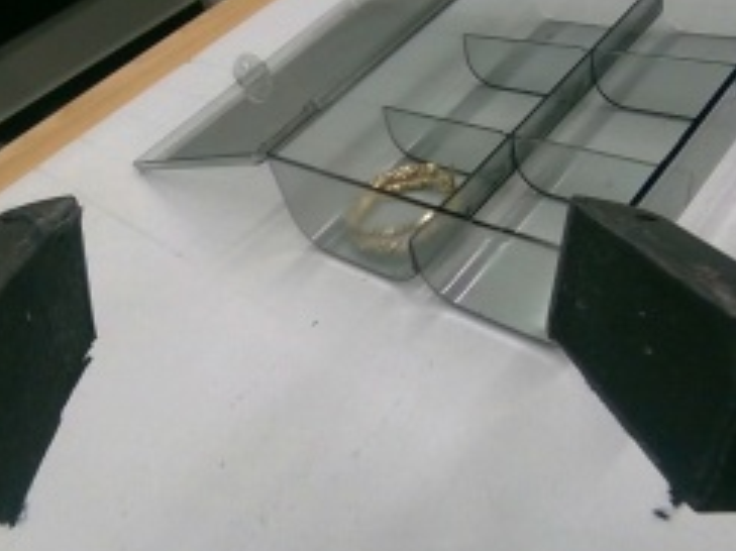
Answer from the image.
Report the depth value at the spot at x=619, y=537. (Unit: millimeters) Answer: Maybe 164 mm.
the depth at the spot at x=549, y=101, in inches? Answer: About 10.1 in from the camera.
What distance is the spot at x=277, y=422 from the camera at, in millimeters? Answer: It's roughly 206 mm from the lens.
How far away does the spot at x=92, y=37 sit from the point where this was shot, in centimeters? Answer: Roughly 161.4 cm from the viewpoint.
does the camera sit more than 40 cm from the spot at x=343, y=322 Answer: no
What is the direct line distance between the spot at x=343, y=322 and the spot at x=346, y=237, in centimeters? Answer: Around 3.2 cm, point to point.
